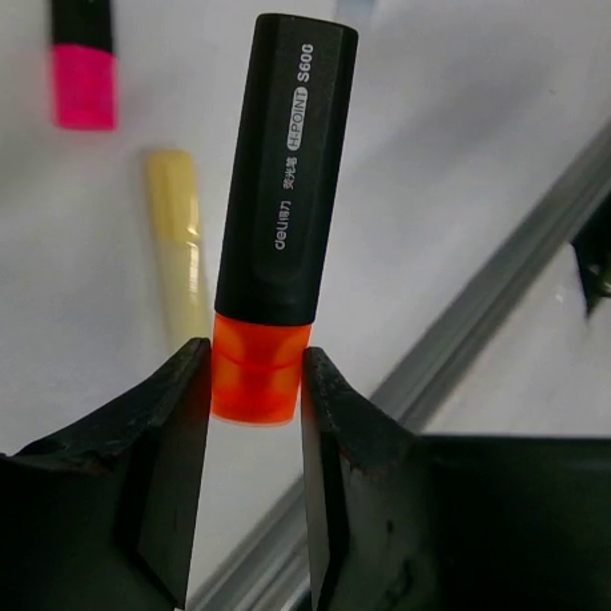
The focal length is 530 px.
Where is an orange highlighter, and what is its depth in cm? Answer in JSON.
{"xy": [282, 172], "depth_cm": 12.6}
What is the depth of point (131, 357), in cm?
26.7
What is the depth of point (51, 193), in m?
0.234
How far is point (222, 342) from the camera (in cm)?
14.1
